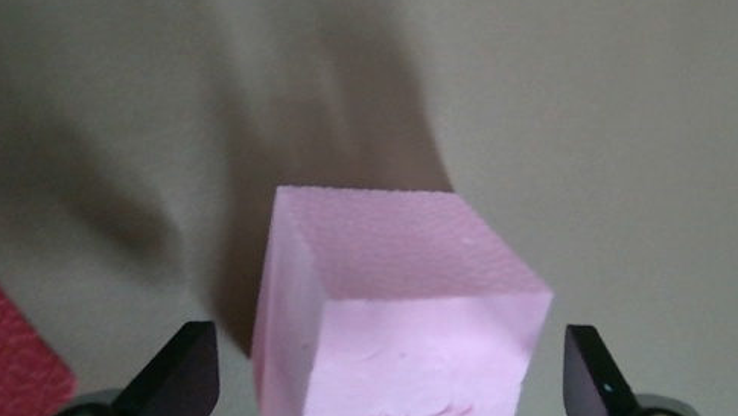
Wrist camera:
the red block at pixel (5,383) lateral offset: Left: 0.088 meters
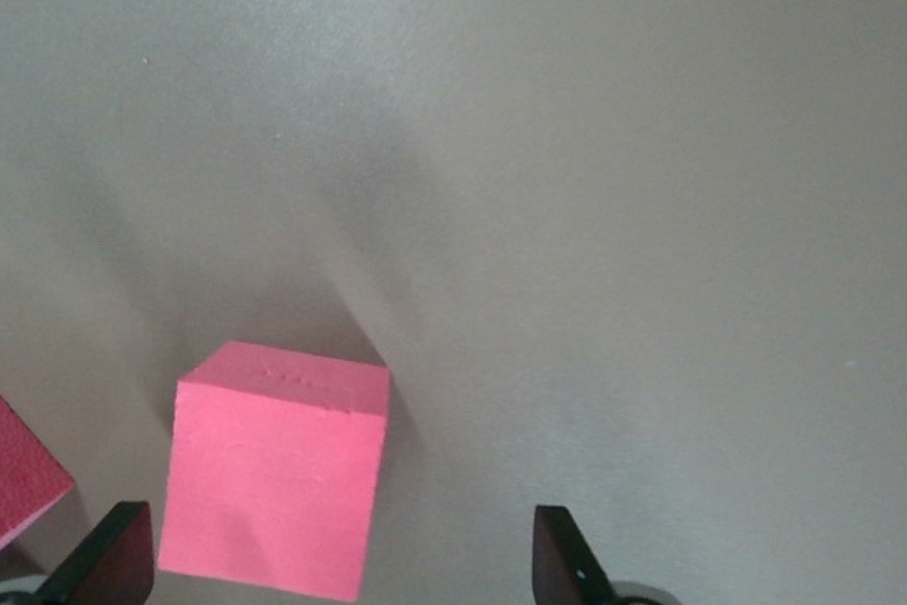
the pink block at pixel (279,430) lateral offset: Left: 0.020 meters
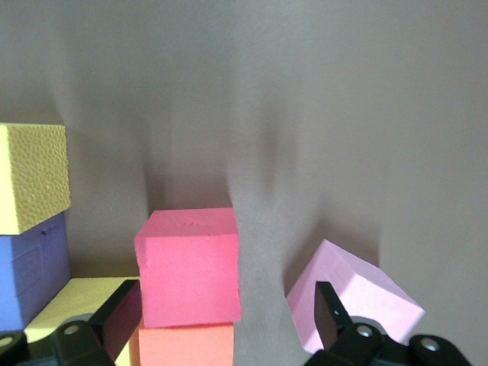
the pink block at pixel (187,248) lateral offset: Left: 0.025 meters
